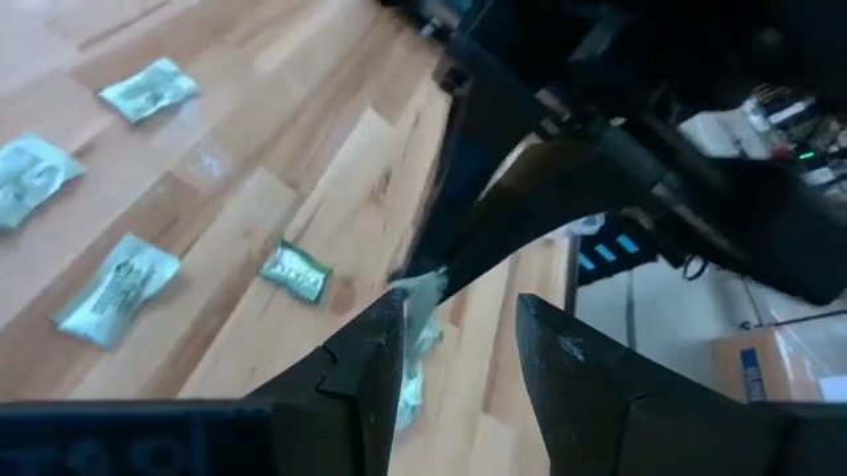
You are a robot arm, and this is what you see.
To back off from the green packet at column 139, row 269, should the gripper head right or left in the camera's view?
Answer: right
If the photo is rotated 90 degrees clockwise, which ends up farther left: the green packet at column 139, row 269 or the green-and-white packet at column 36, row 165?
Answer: the green packet
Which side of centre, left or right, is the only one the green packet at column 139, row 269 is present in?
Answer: left
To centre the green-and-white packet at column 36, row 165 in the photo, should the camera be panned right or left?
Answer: left
